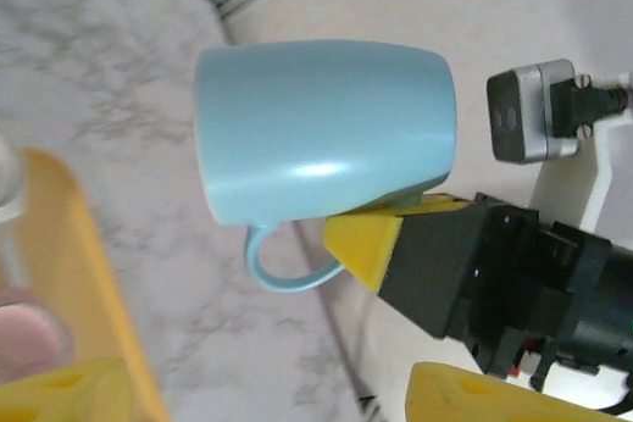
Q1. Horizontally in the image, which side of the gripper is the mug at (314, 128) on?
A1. Right.

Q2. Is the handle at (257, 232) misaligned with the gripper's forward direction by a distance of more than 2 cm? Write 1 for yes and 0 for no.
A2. 1

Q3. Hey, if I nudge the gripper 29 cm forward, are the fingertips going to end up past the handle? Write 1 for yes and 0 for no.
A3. 1

